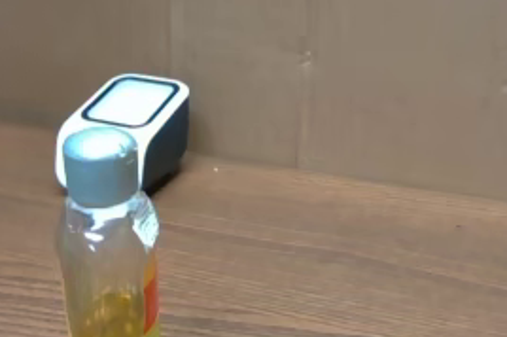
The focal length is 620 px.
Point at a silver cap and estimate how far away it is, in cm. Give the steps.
Location: (99, 148)
Edge pixels: (98, 127), (104, 204)
Span in the image = √((104 - 98)² + (204 - 127)²) = 77 px
True span ≈ 3.3 cm
Depth = focal length × true span / span in the image = 620 × 3.3 / 77 = 26.6 cm
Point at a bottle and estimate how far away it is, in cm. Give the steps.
Location: (108, 222)
Edge pixels: (65, 295), (156, 290)
Span in the image = √((156 - 65)² + (295 - 290)²) = 91 px
True span ≈ 4.0 cm
Depth = focal length × true span / span in the image = 620 × 4.0 / 91 = 27.3 cm
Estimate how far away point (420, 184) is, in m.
0.631
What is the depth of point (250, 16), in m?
0.612
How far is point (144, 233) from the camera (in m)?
0.274
